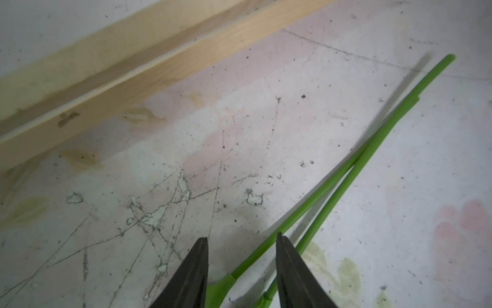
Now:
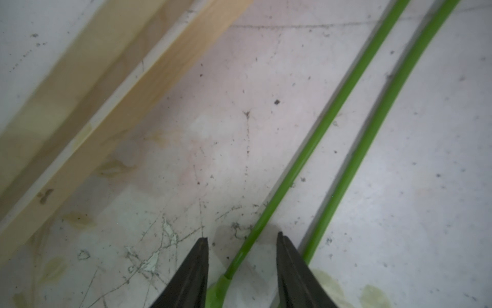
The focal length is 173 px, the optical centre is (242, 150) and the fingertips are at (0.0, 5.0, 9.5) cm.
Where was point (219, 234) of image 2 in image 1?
[232, 197]
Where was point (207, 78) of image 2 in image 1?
[252, 61]
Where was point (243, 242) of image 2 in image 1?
[252, 208]
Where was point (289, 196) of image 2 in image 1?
[299, 173]
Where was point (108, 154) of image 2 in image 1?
[145, 98]
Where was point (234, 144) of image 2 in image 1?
[263, 120]
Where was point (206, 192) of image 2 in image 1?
[229, 157]
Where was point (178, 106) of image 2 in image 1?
[221, 76]
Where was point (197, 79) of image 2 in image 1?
[243, 60]
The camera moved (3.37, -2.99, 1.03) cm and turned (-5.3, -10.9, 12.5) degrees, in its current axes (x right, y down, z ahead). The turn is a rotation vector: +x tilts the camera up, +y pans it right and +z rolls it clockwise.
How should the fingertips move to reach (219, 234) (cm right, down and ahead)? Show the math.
Same point in image 1: (232, 197)
Lens distortion: small
Corrected for the turn = (232, 197) rotated by (5.3, 10.9, -12.5) degrees = (273, 178)
Disparity in y = 178 - 234 = -56 px
Pixels from centre = 178 - 150 = 28 px
Depth = (focal length · move down - pixels from centre · move ahead) / disparity = (173 · (-2.99) - 28 · 1.03) / (-56) = (-517.27 - 28.84) / (-56) = -546.11 / (-56) = 9.8 cm
Right of the camera ≈ -1.3 cm
Down from the camera ≈ 4.4 cm
From the fingertips = (right, down, depth) - fingertips = (-1.3, 4.4, 9.8) - (0.0, 5.0, 9.5) = (-1.3, -0.6, 0.3) cm
Between the fingers? yes
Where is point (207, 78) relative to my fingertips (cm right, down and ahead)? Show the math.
Same point in image 1: (252, 61)
Lens distortion: small
Corrected for the turn = (252, 61) rotated by (5.3, 10.9, -12.5) degrees = (264, 34)
Disparity in x = 264 - 207 = 57 px
Pixels from centre = 264 - 242 = 22 px
Depth = (focal length · move right - pixels from centre · move ahead) / disparity = (173 · 3.37 - 22 · 1.03) / 57 = (583.01 - 22.66) / 57 = 560.35 / 57 = 9.8 cm
Right of the camera ≈ -2.0 cm
Down from the camera ≈ -3.8 cm
From the fingertips = (right, down, depth) - fingertips = (-2.0, -3.8, 9.8) - (0.0, 5.0, 9.5) = (-2.0, -8.8, 0.3) cm
Between the fingers? no
